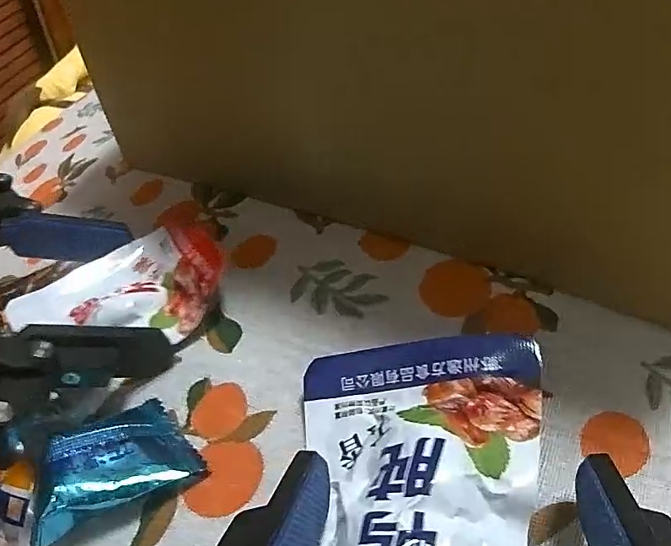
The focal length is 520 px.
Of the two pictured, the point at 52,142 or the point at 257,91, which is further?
the point at 52,142

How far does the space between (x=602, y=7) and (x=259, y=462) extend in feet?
0.484

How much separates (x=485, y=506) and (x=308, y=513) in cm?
4.0

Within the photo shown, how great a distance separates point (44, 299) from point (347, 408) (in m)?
0.125

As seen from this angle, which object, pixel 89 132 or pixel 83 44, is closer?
pixel 83 44

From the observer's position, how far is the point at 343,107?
162mm

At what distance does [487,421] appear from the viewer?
4.61 inches

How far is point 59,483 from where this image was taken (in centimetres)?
12.7

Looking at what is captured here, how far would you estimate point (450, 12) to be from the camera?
116mm

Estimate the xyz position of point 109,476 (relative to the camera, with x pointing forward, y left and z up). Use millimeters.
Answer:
(131, 68, -55)

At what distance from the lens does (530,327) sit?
156mm

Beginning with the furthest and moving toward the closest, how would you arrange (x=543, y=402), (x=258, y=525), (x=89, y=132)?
(x=89, y=132)
(x=543, y=402)
(x=258, y=525)

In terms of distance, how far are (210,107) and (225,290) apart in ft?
0.244

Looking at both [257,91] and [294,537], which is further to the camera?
[257,91]

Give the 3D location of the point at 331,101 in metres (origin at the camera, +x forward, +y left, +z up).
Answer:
(0.163, 0.003, 0.055)

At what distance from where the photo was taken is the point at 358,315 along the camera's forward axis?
0.573ft

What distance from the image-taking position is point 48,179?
0.312m

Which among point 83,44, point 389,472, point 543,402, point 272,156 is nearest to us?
point 389,472

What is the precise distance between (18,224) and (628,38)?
206mm

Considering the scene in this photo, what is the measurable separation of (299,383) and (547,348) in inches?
3.08

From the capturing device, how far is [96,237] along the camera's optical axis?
0.198m

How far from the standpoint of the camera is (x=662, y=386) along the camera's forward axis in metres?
0.131

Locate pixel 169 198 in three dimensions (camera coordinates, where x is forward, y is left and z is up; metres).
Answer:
(0.252, 0.085, 0.038)
